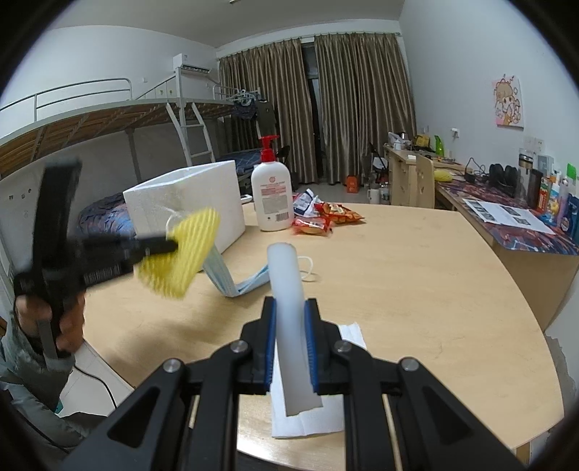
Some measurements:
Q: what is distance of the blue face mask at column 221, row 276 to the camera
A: 26.6 cm
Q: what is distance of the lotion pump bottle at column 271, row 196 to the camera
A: 43.2 cm
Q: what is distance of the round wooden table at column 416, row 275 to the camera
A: 29.1 cm
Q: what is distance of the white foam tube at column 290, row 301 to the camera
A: 12.2 cm
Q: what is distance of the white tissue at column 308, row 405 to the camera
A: 8.7 cm
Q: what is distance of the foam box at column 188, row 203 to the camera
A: 31.0 cm
